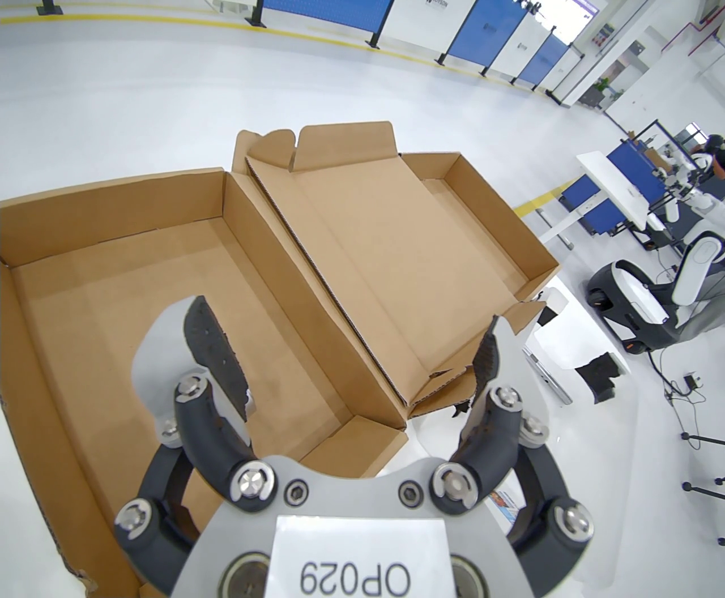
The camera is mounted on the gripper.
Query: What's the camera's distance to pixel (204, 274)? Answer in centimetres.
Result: Pixel (204, 274) sits about 28.7 centimetres away.
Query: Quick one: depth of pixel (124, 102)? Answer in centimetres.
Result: Close to 120.9 centimetres.
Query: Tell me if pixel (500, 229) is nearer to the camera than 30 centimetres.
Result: No.
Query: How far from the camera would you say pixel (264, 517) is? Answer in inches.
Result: 2.2 inches from the camera.
